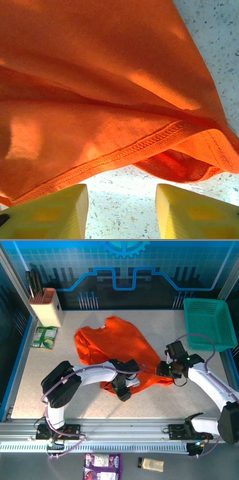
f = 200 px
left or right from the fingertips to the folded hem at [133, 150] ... Right.
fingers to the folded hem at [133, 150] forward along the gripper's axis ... 2.8 in.
